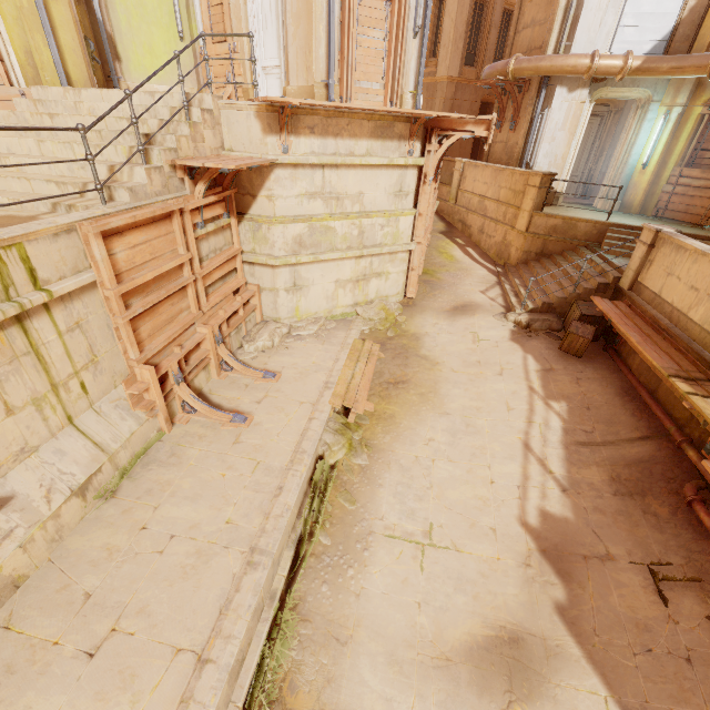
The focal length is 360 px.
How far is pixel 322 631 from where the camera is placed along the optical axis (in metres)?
4.80

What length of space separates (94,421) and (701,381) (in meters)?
9.64

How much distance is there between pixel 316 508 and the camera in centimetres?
591

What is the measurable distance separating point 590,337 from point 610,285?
6.36 feet

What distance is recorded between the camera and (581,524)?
588 centimetres

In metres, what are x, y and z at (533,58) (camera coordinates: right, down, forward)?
(5.59, -9.32, 11.15)

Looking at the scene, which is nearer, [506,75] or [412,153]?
[412,153]

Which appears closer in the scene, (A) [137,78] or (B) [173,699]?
(B) [173,699]

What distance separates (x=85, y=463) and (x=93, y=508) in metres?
0.69

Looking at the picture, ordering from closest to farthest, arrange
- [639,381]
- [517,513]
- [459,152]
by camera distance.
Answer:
1. [517,513]
2. [639,381]
3. [459,152]

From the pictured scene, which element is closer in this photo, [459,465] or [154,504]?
[154,504]

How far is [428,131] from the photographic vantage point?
8.99 m

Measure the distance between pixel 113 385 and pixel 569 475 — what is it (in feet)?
26.3

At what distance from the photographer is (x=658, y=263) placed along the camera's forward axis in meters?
7.90

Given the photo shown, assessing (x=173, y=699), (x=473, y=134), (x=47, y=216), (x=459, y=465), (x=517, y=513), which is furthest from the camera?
(x=473, y=134)

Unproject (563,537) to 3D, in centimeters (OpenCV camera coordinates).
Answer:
(337, 296, 575)

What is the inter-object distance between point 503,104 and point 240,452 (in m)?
15.5

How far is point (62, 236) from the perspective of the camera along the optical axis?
14.7 ft

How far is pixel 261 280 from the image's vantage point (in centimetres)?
908

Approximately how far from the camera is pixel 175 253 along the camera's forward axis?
6375mm

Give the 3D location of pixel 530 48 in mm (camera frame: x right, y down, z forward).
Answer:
(5998, -10463, 12109)

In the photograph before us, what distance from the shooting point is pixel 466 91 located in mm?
19453

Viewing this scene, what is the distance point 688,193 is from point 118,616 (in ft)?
56.3
